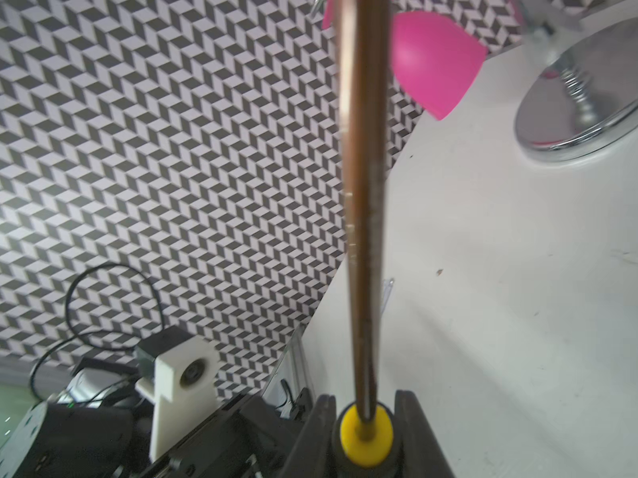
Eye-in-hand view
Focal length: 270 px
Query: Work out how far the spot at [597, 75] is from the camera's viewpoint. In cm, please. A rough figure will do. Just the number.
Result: 25
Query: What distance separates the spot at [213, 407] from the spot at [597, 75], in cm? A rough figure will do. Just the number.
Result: 47
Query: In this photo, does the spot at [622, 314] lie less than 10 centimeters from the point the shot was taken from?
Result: No
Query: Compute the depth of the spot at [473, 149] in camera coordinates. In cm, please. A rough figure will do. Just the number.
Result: 40
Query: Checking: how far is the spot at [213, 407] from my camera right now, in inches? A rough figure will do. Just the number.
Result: 9
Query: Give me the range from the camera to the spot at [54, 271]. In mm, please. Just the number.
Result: 546
